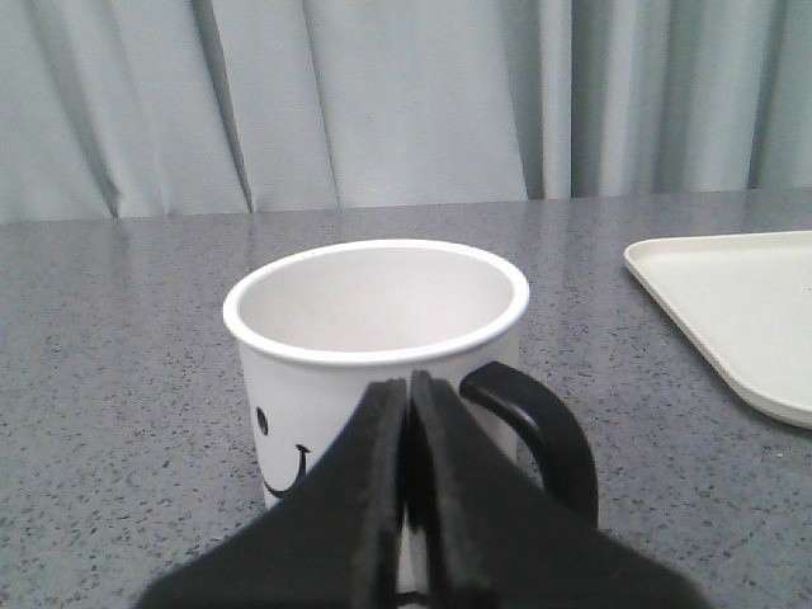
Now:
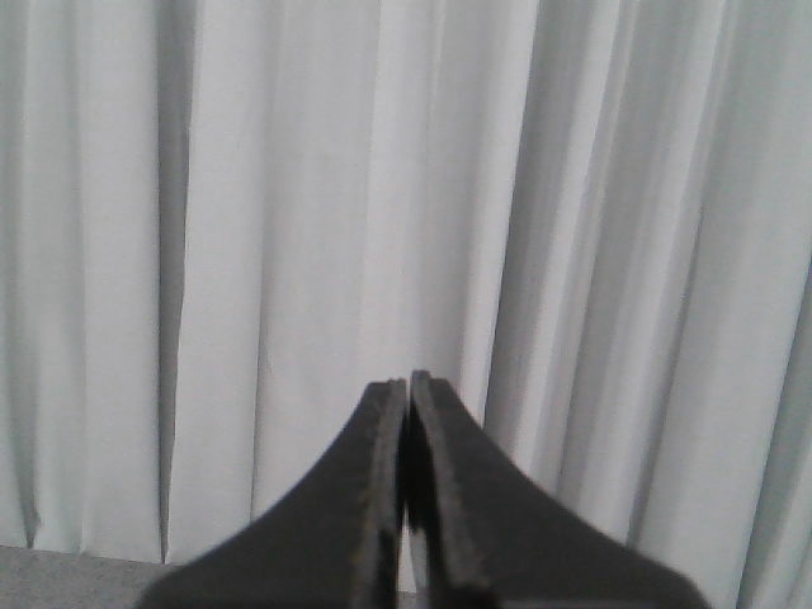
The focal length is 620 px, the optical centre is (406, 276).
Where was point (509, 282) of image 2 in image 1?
out of view
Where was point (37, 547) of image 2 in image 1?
[122, 215]
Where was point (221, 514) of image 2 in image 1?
[298, 149]
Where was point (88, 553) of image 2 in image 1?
[174, 213]
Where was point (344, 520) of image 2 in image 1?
on the gripper
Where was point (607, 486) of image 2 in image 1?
[733, 39]
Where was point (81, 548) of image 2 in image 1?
[166, 209]
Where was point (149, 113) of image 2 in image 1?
out of view
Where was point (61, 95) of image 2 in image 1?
out of view
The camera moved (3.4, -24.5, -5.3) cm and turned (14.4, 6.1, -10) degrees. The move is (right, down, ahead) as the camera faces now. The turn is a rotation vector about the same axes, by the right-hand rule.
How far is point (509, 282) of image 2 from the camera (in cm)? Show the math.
In image 1: out of view, so can't triangulate
Estimated depth: about 68.3 cm
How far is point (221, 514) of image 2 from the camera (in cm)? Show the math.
In image 1: (298, 149)
Lens distortion: small
With the camera's turn undone = (298, 149) rotated by (-14.4, -6.1, 10) degrees = (242, 282)
Disparity in y = 282 - 514 = -232 px
Pixels from centre = 282 - 276 = 6 px
Depth = (focal length * move down - pixels from centre * move ahead) / disparity = (620 * (-24.5) - 6 * (-5.3)) / (-232) = (-15190 - (-31.8)) / (-232) = -15158.2 / (-232) = 65.3 cm
